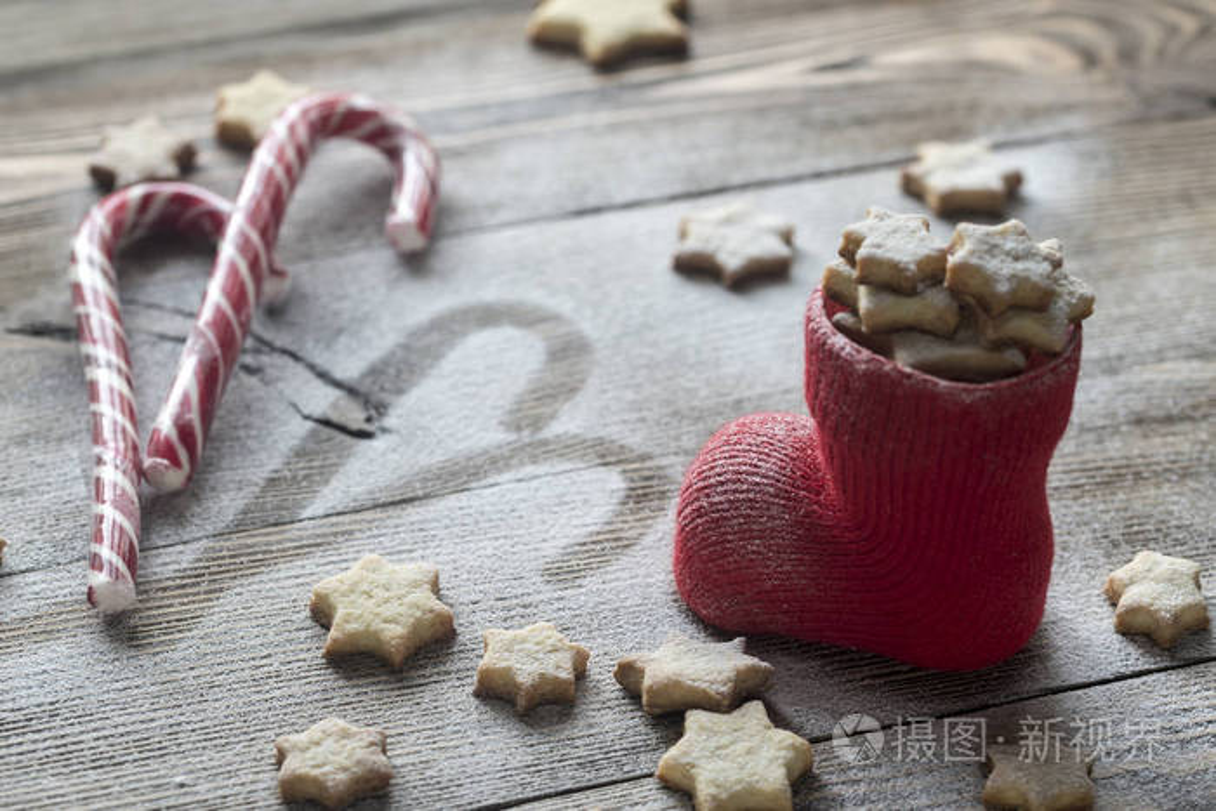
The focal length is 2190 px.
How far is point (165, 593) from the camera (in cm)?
54.7
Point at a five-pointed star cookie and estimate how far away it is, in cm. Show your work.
Pixel: (693, 676)
Edge pixels: (615, 678), (772, 672)
Span in the image = √((772 − 615)² + (678 − 672)²) = 157 px
Actual span ≈ 3.6 cm
Depth = focal length × actual span / span in the image = 2190 × 3.6 / 157 = 50.2 cm
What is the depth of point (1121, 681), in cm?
52.0
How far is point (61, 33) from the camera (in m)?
0.791
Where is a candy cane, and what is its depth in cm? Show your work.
Pixel: (115, 363)
Edge pixels: (98, 606), (143, 186)
Span in the image = √((143 − 98)² + (606 − 186)²) = 422 px
Actual span ≈ 11.5 cm
Depth = focal length × actual span / span in the image = 2190 × 11.5 / 422 = 59.7 cm
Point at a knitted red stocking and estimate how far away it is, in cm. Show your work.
Pixel: (879, 507)
Edge pixels: (678, 546), (1046, 476)
Span in the image = √((1046 − 678)² + (546 − 476)²) = 375 px
Actual span ≈ 8.6 cm
Depth = focal length × actual span / span in the image = 2190 × 8.6 / 375 = 50.2 cm
